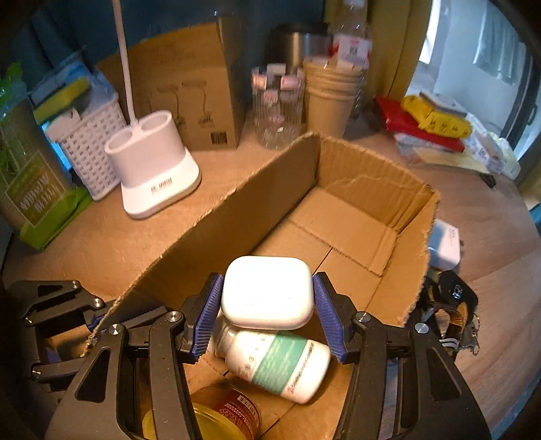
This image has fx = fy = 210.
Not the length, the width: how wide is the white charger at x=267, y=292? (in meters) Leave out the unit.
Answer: 0.049
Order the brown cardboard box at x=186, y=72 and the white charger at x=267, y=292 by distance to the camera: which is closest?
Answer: white charger
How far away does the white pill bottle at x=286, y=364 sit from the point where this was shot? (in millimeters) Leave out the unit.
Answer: 91
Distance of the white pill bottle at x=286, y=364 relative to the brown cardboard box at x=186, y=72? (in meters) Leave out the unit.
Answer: 0.273
